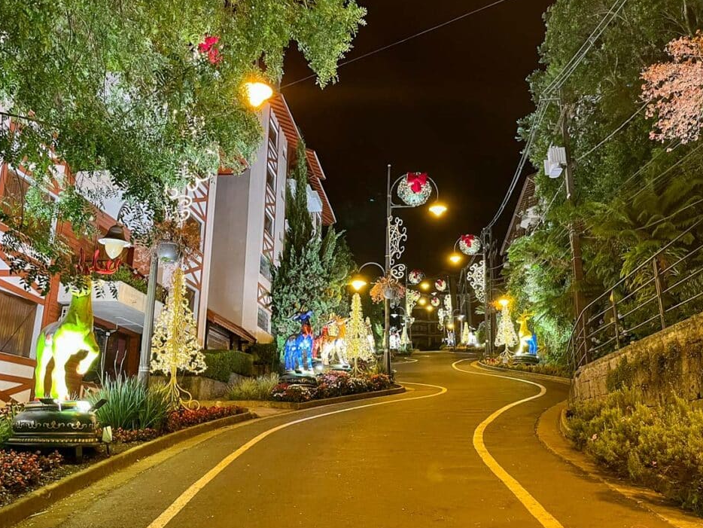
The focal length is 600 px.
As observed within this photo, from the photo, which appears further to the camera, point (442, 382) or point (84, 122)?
point (442, 382)

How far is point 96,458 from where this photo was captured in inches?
323

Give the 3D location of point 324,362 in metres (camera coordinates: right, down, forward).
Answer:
(-1.46, 5.22, 31.39)

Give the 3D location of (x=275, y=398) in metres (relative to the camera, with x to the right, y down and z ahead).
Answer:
(-2.41, 4.27, 18.88)

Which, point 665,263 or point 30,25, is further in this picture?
point 665,263

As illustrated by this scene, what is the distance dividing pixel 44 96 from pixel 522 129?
2538cm

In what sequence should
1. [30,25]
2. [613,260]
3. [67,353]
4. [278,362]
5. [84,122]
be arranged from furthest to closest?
[278,362], [613,260], [67,353], [84,122], [30,25]

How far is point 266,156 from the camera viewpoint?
32.9 meters

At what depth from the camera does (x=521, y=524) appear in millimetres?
5311

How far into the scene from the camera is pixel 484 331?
6908 centimetres

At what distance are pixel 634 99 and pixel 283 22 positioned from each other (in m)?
15.5

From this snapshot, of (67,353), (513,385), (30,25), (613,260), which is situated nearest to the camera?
(30,25)

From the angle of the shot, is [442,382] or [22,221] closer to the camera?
[22,221]

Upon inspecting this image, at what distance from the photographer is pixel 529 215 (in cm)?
5090

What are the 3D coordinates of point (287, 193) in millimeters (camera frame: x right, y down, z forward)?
(-3614, -3962, 33799)

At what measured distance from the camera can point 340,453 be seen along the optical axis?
9.13m

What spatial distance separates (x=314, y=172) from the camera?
41580mm

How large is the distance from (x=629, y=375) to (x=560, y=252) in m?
13.8

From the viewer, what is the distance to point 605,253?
19.4 metres

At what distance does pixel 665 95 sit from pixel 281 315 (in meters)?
22.3

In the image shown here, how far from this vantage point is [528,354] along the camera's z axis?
41.6m

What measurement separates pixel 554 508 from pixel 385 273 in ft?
70.1

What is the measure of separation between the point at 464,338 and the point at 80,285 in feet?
248
